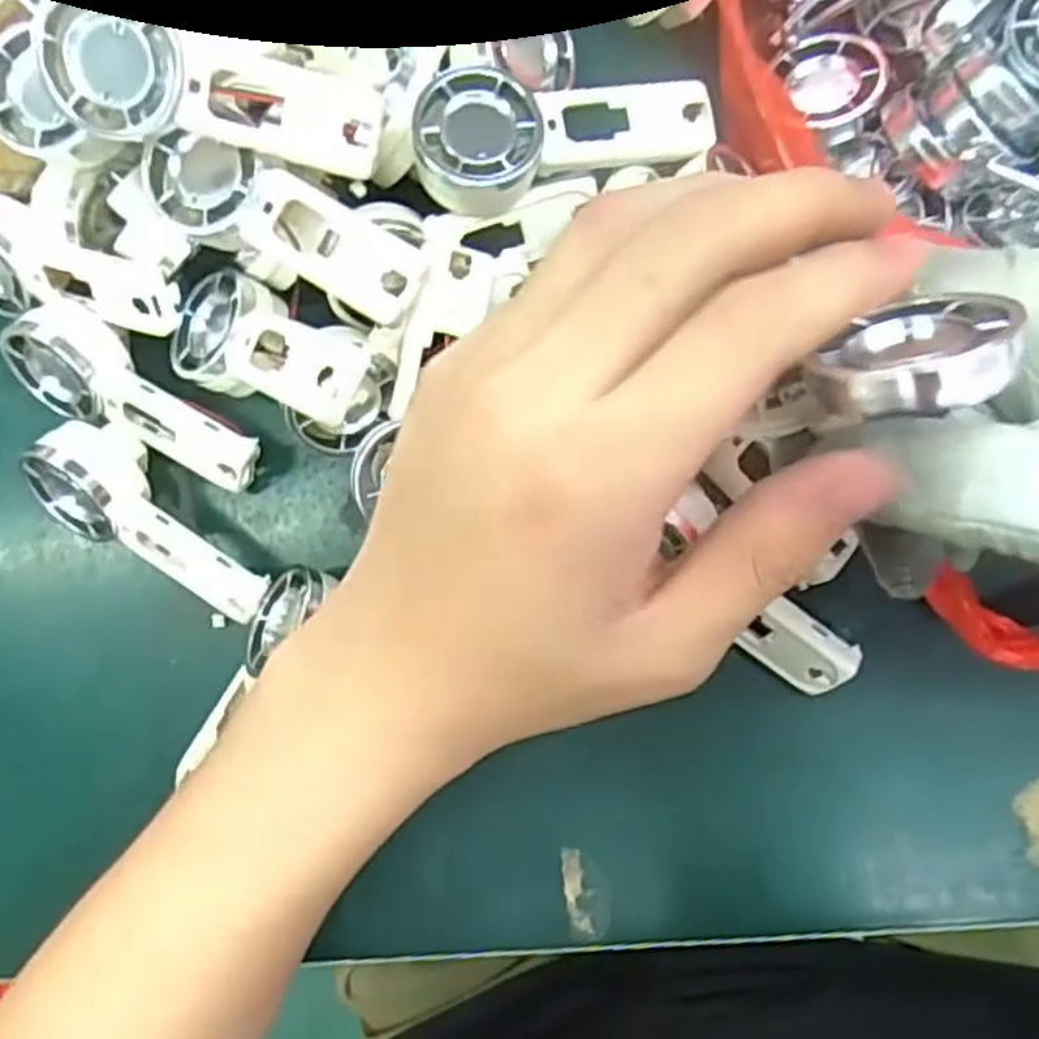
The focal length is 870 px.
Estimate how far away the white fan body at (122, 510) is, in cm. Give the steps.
Endpoints: (34, 442), (267, 590)
Real size ≈ 9.5 cm
Size in pixels = √((267 − 34)² + (590 − 442)²) = 276 px
Distance from the camera = focal length × real size ÷ size in pixels = 870 × 9.5 ÷ 276 = 29.9 cm
